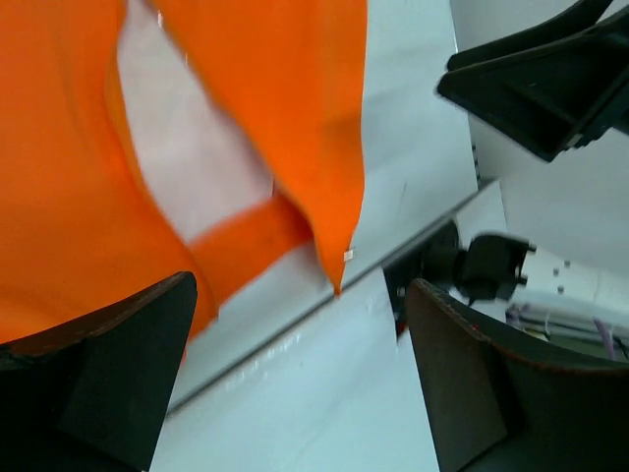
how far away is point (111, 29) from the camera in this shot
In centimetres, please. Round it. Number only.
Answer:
29
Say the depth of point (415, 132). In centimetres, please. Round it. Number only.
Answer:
57
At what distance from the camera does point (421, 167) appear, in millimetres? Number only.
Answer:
587
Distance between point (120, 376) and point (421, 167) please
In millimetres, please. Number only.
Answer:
555
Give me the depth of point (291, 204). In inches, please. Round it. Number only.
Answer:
16
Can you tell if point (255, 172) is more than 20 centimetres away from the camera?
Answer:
yes
